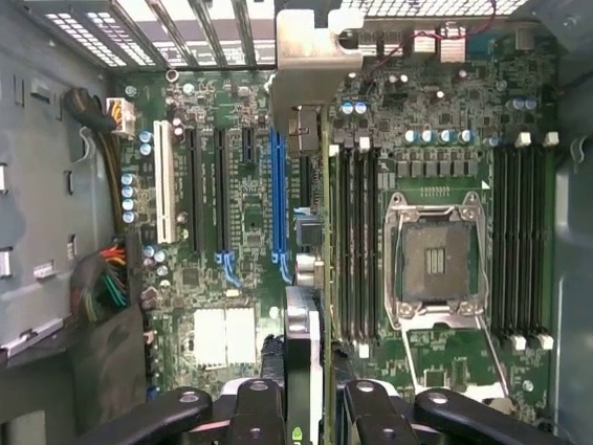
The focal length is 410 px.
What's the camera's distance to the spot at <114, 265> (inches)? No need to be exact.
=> 11 in
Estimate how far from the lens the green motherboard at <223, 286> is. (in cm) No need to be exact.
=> 30 cm
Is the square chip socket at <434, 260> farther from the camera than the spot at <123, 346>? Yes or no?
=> Yes
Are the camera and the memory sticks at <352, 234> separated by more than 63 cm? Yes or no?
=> No
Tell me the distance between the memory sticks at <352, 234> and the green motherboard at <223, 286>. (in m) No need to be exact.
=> 0.10 m
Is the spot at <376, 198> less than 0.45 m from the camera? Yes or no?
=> Yes
